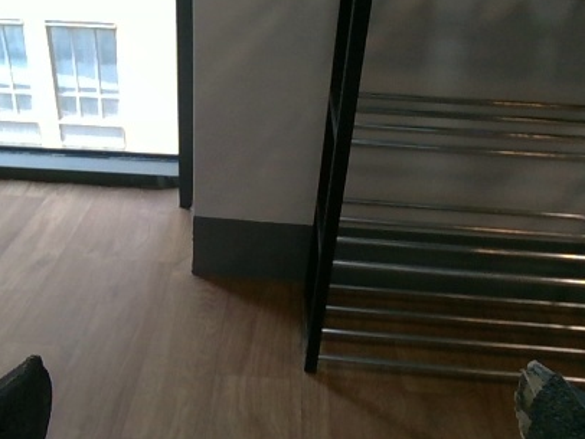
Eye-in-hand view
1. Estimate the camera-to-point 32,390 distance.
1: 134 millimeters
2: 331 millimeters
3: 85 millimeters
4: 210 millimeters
3
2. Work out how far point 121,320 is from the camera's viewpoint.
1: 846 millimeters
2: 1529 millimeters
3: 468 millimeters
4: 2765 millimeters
1
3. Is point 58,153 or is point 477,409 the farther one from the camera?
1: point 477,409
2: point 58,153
2
